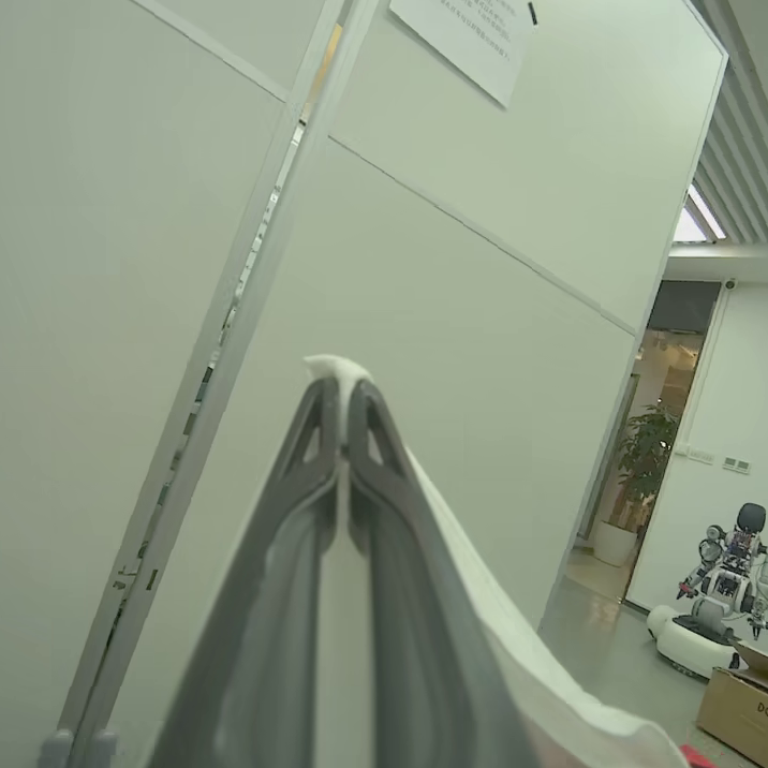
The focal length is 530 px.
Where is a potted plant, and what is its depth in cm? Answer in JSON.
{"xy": [648, 441], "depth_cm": 445.9}
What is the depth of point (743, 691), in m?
2.229
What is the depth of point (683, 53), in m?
1.255
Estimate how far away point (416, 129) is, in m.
0.906
